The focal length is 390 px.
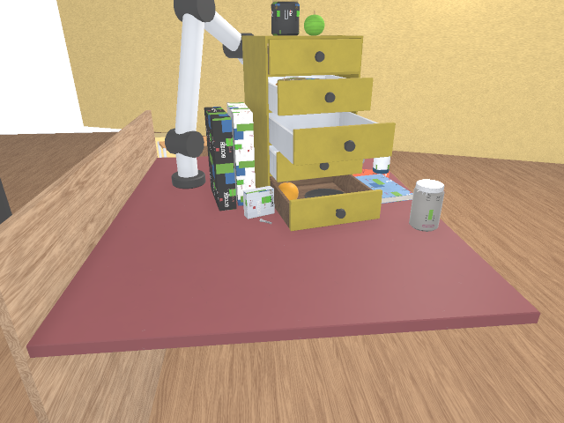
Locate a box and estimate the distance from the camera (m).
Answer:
(220, 157), 1.117 m

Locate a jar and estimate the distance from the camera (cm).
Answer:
[285, 18], 114.9 cm

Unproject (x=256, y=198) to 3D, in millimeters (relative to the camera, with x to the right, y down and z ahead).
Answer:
(-73, -37, 1120)

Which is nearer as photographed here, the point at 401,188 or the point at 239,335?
the point at 239,335

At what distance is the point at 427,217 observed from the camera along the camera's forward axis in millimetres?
1033

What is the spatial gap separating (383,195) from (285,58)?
1.710 feet

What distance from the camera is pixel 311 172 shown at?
3.715ft

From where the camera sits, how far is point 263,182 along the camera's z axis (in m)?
1.254

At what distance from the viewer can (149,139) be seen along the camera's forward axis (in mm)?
1579

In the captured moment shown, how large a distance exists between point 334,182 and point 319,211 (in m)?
0.349

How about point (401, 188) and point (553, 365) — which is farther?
point (553, 365)

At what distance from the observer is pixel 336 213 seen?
40.89 inches

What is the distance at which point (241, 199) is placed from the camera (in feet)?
3.973

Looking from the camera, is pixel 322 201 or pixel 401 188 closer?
pixel 322 201

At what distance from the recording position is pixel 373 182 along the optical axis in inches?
53.05

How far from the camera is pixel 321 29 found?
1122 millimetres

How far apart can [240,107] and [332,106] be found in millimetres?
308

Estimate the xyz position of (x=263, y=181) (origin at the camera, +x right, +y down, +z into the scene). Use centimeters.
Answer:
(-5.8, -9.7, 123.9)

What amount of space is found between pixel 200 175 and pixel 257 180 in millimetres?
213
